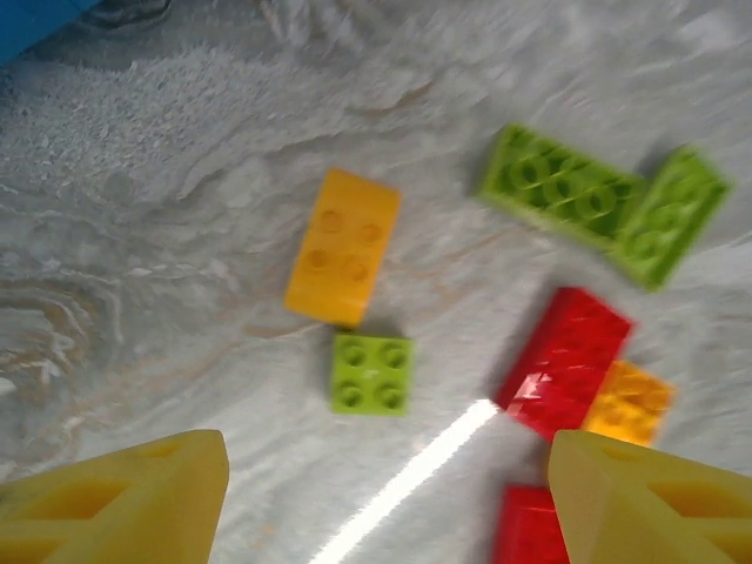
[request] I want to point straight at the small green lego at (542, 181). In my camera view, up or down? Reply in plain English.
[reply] It's up.
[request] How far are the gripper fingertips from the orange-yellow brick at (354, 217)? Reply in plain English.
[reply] Around 10.9 centimeters, I'd say.
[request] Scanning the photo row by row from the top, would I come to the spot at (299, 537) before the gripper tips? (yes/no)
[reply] No.
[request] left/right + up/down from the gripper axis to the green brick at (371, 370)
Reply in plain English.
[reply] It's 0.6 centimeters left and 3.9 centimeters down in the gripper's frame.
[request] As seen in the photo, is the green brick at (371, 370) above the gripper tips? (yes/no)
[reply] Yes.
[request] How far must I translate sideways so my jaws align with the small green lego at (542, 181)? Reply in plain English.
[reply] 6.4 centimeters right.
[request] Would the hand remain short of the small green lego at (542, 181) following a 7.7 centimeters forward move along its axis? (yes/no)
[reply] yes
